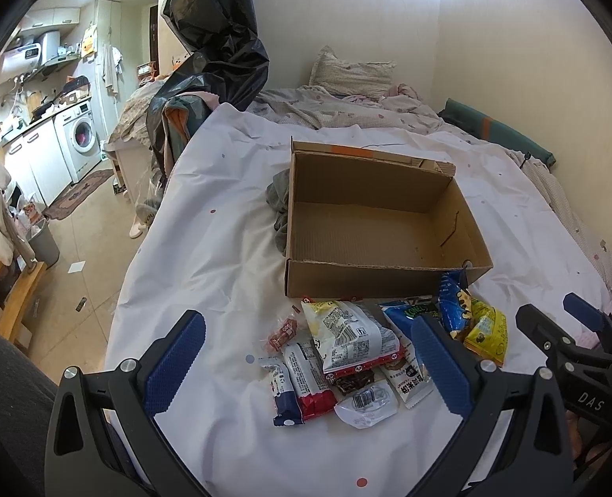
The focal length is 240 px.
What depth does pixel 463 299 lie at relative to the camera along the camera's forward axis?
0.230m

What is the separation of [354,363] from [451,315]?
0.404ft

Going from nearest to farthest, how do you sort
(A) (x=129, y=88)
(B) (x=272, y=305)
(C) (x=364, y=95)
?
(B) (x=272, y=305) → (C) (x=364, y=95) → (A) (x=129, y=88)

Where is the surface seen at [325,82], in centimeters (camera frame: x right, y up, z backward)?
(12.4, 107.6, -130.6)

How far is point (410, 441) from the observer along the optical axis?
176 millimetres

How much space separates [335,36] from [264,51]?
32.28 inches

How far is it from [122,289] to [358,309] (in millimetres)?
338

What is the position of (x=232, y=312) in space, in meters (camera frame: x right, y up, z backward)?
(-0.092, -0.080, -0.288)

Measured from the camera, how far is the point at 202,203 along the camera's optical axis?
420 mm

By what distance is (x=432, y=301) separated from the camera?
29.0 cm

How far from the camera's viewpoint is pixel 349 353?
206mm

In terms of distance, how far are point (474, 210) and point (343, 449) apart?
55.5 centimetres

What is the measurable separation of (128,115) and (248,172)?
1.862 feet

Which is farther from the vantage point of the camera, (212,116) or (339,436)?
(212,116)

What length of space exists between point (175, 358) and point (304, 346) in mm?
202

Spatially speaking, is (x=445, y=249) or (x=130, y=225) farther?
(x=130, y=225)

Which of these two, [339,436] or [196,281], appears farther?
[196,281]

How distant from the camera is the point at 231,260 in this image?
14.09 inches

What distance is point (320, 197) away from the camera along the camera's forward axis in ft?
1.334

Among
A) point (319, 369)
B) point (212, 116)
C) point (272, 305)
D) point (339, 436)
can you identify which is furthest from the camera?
point (212, 116)

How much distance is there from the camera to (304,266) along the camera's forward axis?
24.5 cm

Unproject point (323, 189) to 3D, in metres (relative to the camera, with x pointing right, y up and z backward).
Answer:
(0.029, 0.097, -0.392)

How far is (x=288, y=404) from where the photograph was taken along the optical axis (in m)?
0.196
